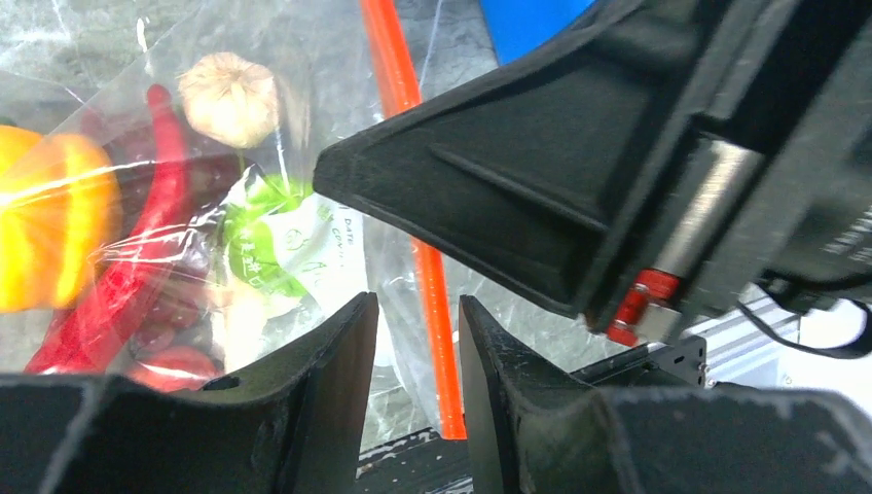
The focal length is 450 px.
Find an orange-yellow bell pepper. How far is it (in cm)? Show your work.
Position in the image: (59, 184)
Edges: (60, 135), (60, 307)
Size in the image = 307 - 135 = 172 px
Physical size ≈ 7.7 cm
Depth = focal length * physical size / size in the image = 450 * 7.7 / 172 = 20.1 cm
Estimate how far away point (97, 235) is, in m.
0.198
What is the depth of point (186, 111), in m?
0.217
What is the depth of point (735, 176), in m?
0.084
